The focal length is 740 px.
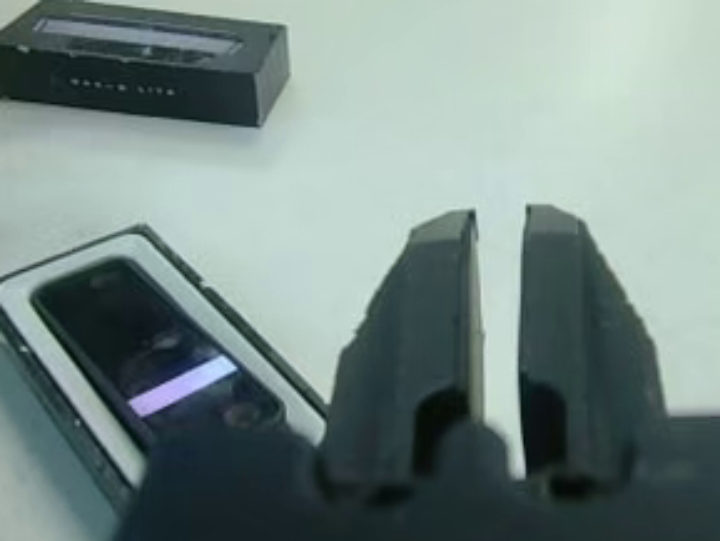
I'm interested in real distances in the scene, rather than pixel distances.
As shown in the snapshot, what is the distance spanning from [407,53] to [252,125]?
10.9cm

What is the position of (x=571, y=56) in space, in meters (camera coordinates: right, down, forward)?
(0.119, -0.122, 0.403)

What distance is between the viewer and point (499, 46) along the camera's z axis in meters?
0.410

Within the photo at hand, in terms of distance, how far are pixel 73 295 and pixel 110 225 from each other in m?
0.067

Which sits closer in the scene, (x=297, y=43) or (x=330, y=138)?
(x=330, y=138)

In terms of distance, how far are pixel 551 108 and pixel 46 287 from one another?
23.9cm

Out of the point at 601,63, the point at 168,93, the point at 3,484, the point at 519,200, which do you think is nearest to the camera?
the point at 3,484

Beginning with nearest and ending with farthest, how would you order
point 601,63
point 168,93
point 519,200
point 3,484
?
point 3,484 < point 519,200 < point 168,93 < point 601,63

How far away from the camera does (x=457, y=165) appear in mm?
319

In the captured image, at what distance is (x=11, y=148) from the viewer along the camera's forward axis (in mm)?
328

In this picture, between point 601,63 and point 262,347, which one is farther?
point 601,63

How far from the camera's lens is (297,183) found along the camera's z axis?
12.13 inches

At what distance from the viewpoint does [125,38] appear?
0.350 meters

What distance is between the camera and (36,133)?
33.7 cm

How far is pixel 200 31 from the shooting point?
357 millimetres

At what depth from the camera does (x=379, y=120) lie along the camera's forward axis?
1.139 ft

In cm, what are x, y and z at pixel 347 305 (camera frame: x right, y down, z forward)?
(-0.4, 1.2, 25.4)

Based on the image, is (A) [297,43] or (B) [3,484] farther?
(A) [297,43]

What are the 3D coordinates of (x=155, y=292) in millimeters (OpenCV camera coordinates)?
(-57, 6, 226)

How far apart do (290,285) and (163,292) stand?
49 mm

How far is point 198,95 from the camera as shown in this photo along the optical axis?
1.108 feet

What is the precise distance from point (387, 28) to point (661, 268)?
0.762ft

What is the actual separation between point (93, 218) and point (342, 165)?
9.6 cm
